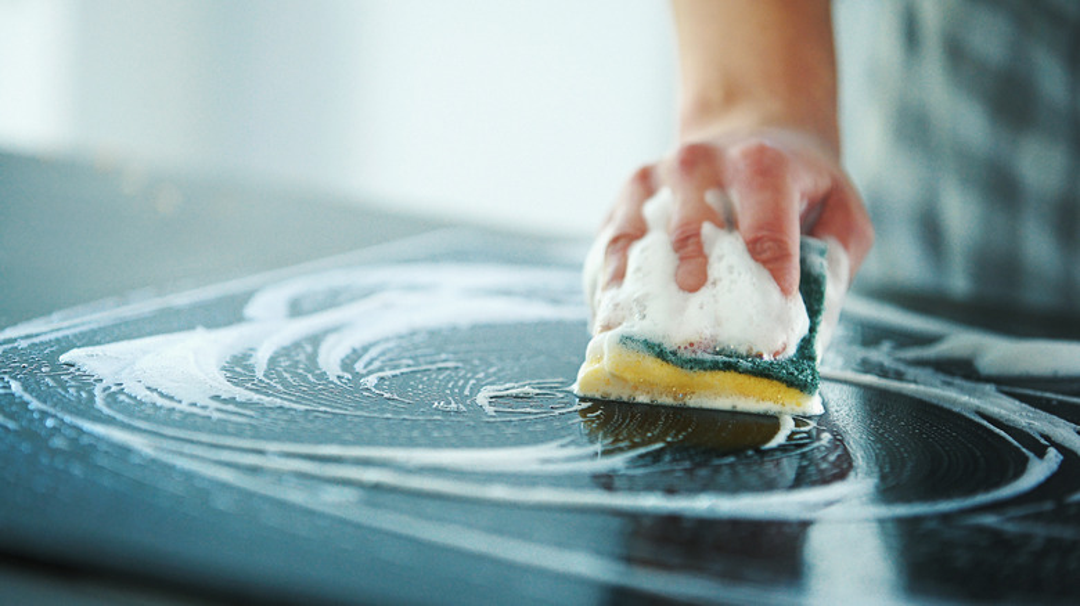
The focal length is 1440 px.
Edge to edge, the sponge near (708, 350) spans 7.8 cm.
